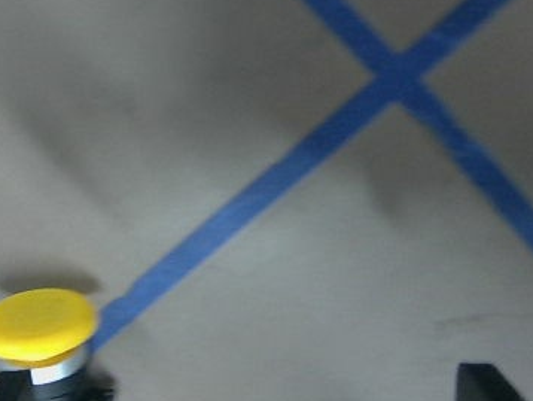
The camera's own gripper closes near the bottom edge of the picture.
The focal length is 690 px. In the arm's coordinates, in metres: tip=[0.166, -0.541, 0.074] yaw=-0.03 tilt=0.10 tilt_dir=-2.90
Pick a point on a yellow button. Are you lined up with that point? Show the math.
Yellow button: at (34, 327)
Spot straight below the gripper: (246, 271)
Offset right in the image ≈ -0.066 m
Offset up in the image ≈ -0.010 m
Image right, in the arm's axes = (cos(yaw), sin(yaw)) = (cos(-0.03), sin(-0.03)) = (1.000, -0.030)
Image up, in the arm's axes = (-sin(yaw), cos(yaw)) = (0.030, 1.000)
Move = offset right × image right + offset up × image up = -0.066 × (1.000, -0.030) + (-0.010) × (0.030, 1.000) = (-0.066, -0.008) m
Target = tip + move = (0.166, -0.541) + (-0.066, -0.008) = (0.100, -0.549) m
Length of the move = √((-0.066)² + (-0.008)²) = 0.066 m
Lined up (within 0.02 m)? 0.066 ≥ 0.02, so no
